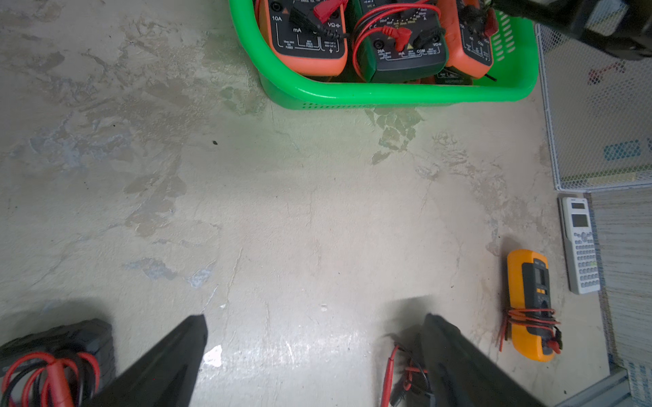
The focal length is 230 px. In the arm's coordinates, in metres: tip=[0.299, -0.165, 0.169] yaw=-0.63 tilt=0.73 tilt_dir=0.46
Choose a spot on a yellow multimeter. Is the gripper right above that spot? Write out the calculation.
Yellow multimeter: at (529, 306)
Spot straight below the gripper: (261, 275)
Error right in the image ~ 0.361 m
Error up in the image ~ -0.054 m
Image right, in the arm's axes = (cos(yaw), sin(yaw)) = (cos(-0.63), sin(-0.63)) = (0.808, -0.589)
Image up, in the arm's axes = (-sin(yaw), cos(yaw)) = (0.589, 0.808)
Move = error right * image right + error up * image up = 0.361 * (0.808, -0.589) + (-0.054) * (0.589, 0.808) = (0.260, -0.256) m
Target = tip + move = (0.299, -0.165) + (0.260, -0.256) = (0.559, -0.421) m
Distance to move = sqrt(0.260**2 + (-0.256)**2) = 0.365 m
Lined up (within 0.02 m)? 0.365 >= 0.02, so no
